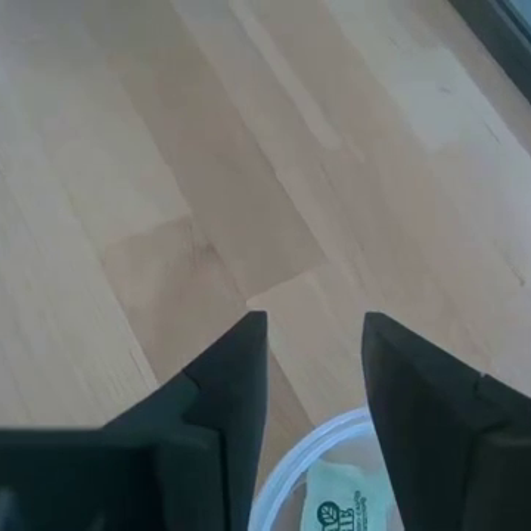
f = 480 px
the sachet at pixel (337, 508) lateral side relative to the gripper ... right
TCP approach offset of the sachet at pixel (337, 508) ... 4.3 cm
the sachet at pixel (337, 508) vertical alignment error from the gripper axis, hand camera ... 9.6 cm down
